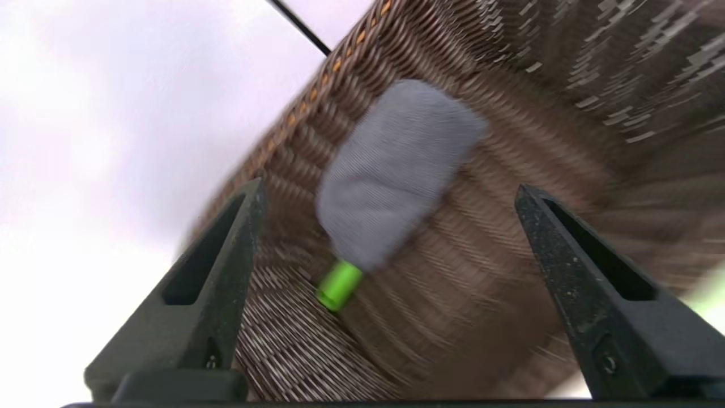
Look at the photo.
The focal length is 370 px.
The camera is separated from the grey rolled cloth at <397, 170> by 26.5 centimeters.
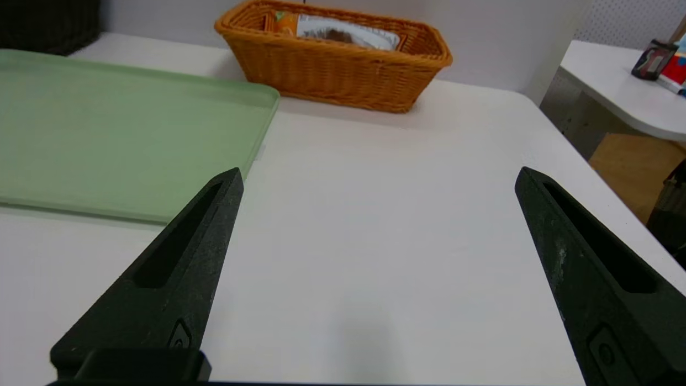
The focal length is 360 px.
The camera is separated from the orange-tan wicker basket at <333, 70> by 44.2 centimeters.
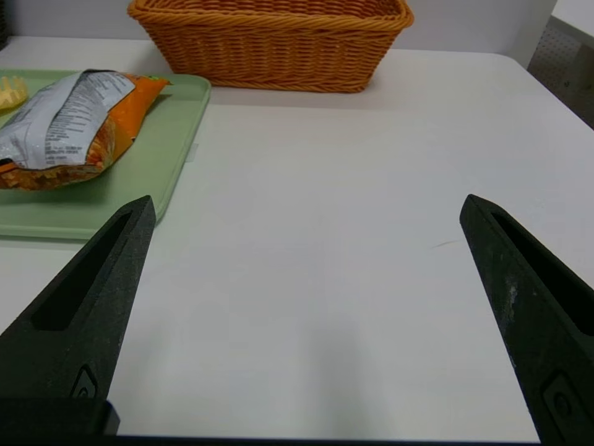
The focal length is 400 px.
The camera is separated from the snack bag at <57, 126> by 26.5 centimeters.
